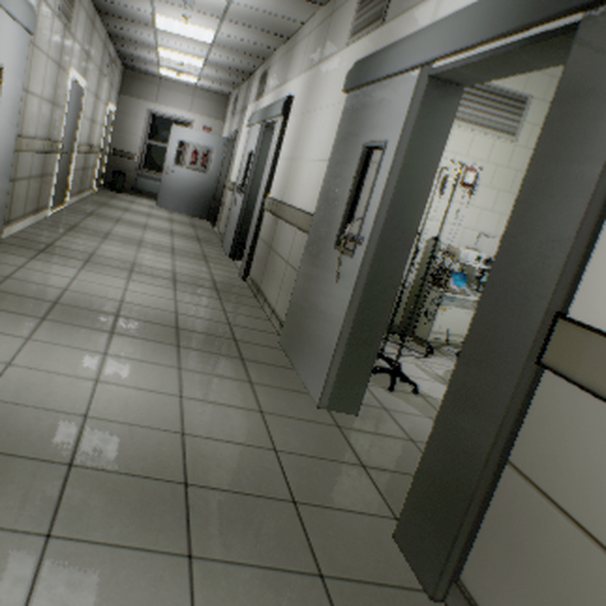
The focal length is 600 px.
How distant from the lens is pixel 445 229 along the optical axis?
7.17 m

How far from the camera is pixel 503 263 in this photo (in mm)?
2355

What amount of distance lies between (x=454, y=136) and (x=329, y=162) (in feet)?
8.05

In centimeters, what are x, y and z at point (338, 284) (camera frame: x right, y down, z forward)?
(21, -11, 411)

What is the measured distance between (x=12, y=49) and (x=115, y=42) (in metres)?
8.08

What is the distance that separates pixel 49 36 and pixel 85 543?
22.5ft

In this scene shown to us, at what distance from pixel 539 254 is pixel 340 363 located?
76.0 inches

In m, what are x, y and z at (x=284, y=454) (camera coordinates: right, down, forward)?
(-0.12, 0.81, 3.12)

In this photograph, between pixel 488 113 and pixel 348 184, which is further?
pixel 488 113

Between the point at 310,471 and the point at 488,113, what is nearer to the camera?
the point at 310,471

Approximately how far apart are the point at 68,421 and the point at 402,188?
7.67ft

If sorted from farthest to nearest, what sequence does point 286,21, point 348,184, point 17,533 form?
point 286,21, point 348,184, point 17,533

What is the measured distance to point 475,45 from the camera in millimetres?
2929

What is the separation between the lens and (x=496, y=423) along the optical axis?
7.08 feet

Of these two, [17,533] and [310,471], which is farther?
[310,471]

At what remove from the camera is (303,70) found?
7433 millimetres

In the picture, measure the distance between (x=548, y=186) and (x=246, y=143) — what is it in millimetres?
8854

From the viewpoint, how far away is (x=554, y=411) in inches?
79.8

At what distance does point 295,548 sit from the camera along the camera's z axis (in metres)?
2.32

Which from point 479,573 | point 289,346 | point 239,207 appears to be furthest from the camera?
point 239,207

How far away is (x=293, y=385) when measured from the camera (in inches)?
169

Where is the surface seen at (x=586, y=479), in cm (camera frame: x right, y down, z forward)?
(81, 52, 183)

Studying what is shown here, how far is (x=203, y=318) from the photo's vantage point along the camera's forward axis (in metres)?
5.48
